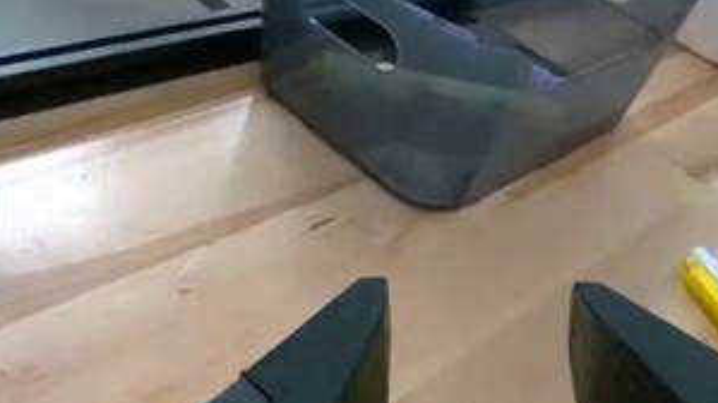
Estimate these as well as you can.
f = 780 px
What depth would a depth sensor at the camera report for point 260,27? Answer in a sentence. In camera coordinates, point 260,27 has a depth of 381 mm.
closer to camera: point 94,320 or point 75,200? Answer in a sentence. Of point 75,200 and point 94,320, the one nearer the lens is point 94,320.
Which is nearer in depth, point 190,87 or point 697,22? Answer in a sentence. Of point 190,87 and point 697,22, the one in front from the camera's view is point 190,87.
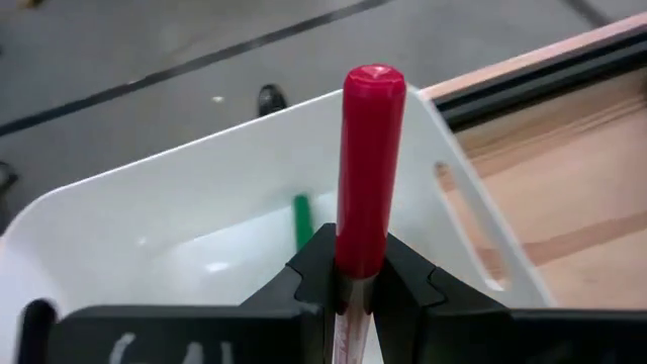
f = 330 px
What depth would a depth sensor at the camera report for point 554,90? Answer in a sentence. In camera coordinates, point 554,90 has a depth of 220 mm.
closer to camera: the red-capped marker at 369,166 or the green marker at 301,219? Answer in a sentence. Of the green marker at 301,219 and the red-capped marker at 369,166, the one nearer the lens is the red-capped marker.
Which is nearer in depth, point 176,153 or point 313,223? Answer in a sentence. Of point 176,153 and point 313,223, the one in front from the camera's view is point 176,153.
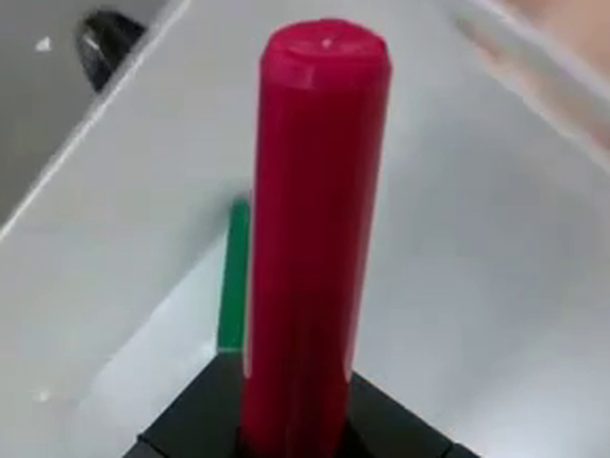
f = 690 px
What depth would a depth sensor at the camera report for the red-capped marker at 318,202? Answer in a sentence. In camera coordinates, the red-capped marker at 318,202 has a depth of 56 mm.
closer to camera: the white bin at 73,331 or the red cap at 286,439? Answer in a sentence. Of the red cap at 286,439 and the white bin at 73,331, the one nearer the lens is the red cap.
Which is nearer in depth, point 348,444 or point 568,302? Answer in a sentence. Of point 348,444 and point 568,302, the one in front from the camera's view is point 348,444.
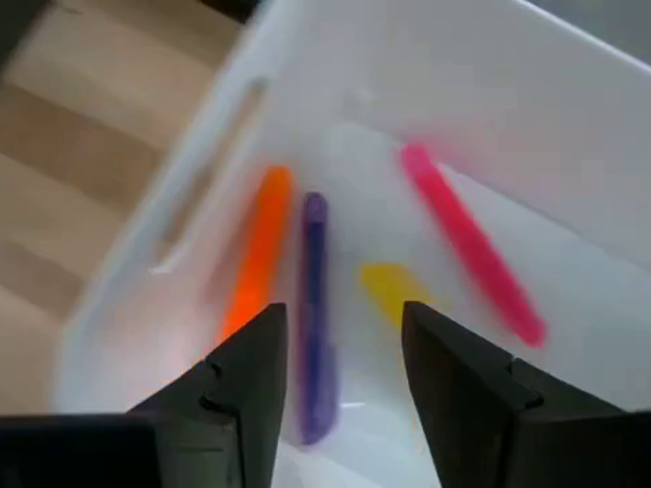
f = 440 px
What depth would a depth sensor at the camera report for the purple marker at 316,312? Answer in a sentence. In camera coordinates, the purple marker at 316,312 has a depth of 162 mm.
